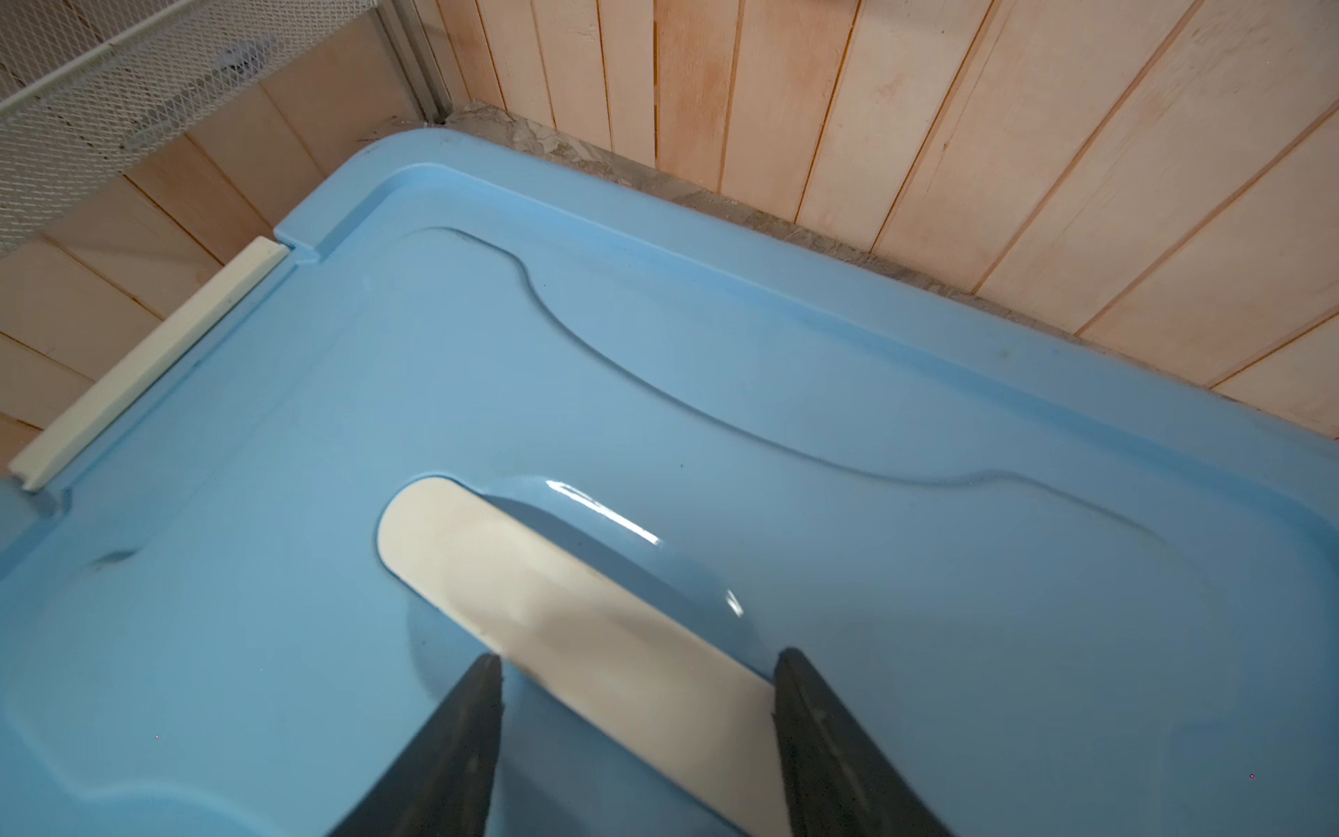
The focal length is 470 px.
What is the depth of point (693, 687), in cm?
9.4
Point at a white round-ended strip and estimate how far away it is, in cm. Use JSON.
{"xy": [667, 695], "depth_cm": 9.3}
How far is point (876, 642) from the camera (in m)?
0.099
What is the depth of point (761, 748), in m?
0.090
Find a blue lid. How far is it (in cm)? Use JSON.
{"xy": [1034, 542], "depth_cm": 10.5}
